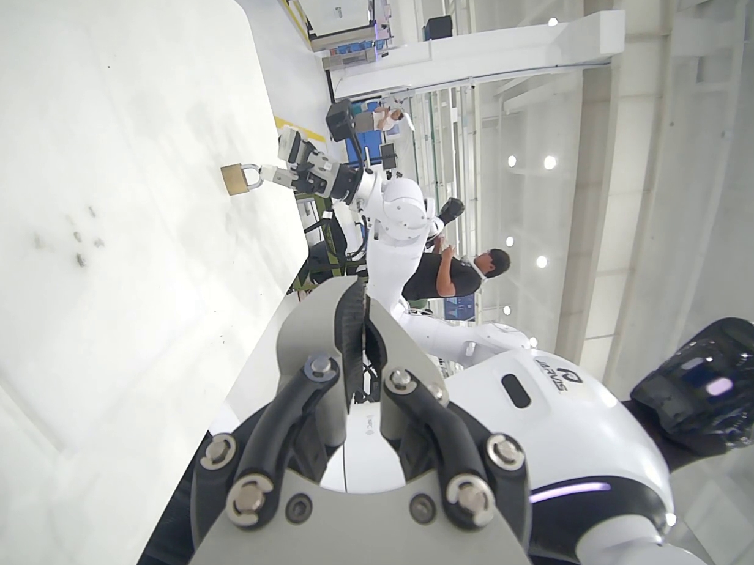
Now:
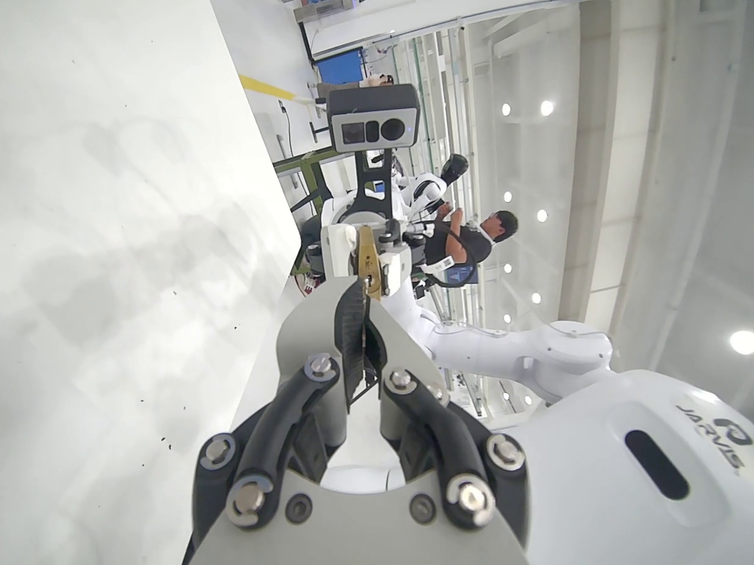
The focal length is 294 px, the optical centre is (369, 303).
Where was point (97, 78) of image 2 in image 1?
[206, 138]
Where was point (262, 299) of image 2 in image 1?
[279, 285]
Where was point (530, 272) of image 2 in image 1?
[528, 315]
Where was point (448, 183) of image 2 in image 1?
[446, 222]
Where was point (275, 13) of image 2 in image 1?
[305, 60]
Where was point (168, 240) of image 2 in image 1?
[232, 234]
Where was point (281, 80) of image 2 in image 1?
[303, 119]
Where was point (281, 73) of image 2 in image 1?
[309, 114]
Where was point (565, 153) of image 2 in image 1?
[564, 204]
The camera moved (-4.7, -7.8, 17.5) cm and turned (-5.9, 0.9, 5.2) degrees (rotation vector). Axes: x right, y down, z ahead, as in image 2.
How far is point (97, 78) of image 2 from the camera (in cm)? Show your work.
Same point in image 1: (206, 138)
Lens distortion: too large to triangulate
Depth by eye: about 21.7 cm
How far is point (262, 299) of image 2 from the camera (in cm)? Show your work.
Same point in image 1: (279, 285)
Lens distortion: small
Without the rotation = (279, 285) rotated by (5.9, -0.9, -5.2) degrees = (270, 263)
Disparity in y = 263 - 299 = -36 px
Pixels from centre = 263 - 303 = -40 px
Depth = (focal length * move down - pixels from centre * move ahead) / disparity = (294 * (-7.8) - (-40) * 17.5) / (-36) = (-2293.2 - (-700)) / (-36) = -1593.2 / (-36) = 44.3 cm
